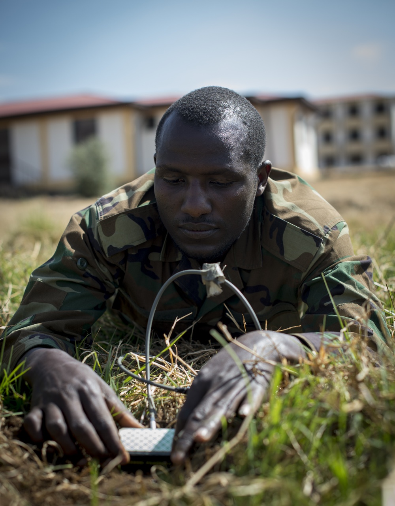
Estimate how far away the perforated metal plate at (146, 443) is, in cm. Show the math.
Endpoints: (120, 439), (173, 440)
Real span ~ 17.1 cm
Span in the image = sqrt((173 - 120)**2 + (440 - 439)**2) = 53 px
Focal length ~ 470 px
Depth = focal length * real span / span in the image = 470 * 17.1 / 53 = 151.6 cm
